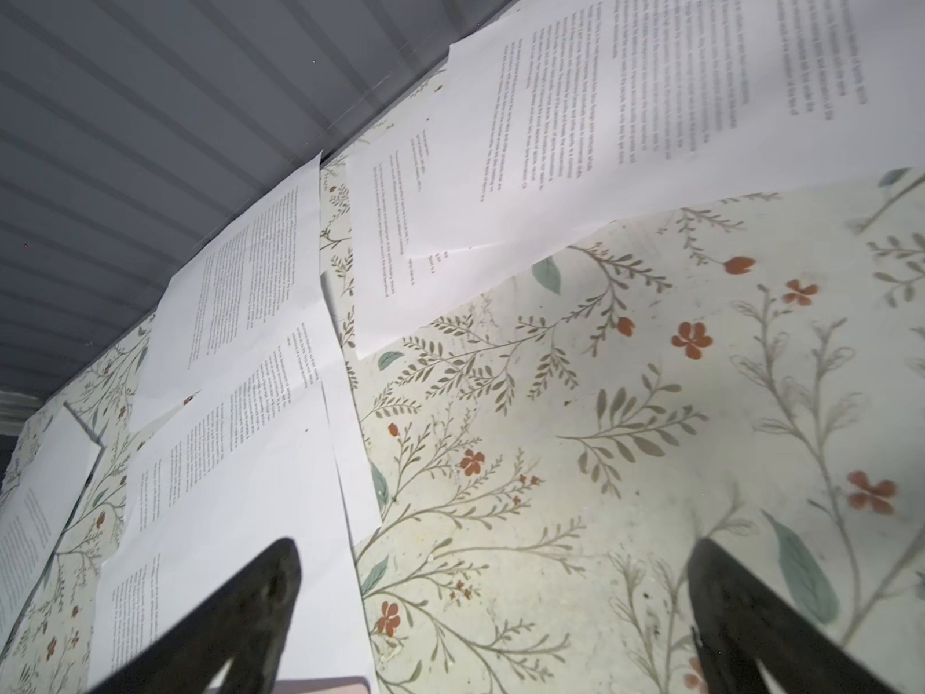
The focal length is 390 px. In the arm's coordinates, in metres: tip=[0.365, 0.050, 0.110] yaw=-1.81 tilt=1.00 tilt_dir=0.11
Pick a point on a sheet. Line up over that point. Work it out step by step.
Sheet: at (617, 109)
Where the gripper would land: (598, 548)
Error right in the image ≈ 0.044 m
Error up in the image ≈ 0.233 m
Image right, in the arm's axes = (cos(yaw), sin(yaw)) = (cos(-1.81), sin(-1.81)) = (-0.237, -0.972)
Image up, in the arm's axes = (-sin(yaw), cos(yaw)) = (0.972, -0.237)
Move = error right × image right + error up × image up = 0.044 × (-0.237, -0.972) + 0.233 × (0.972, -0.237) = (0.216, -0.098) m
New position = tip + move = (0.365, 0.050) + (0.216, -0.098) = (0.581, -0.048) m
Distance to move = √(0.216² + (-0.098)²) = 0.237 m
Lined up before moving (within 0.02 m)? 0.237 ≥ 0.02, so no
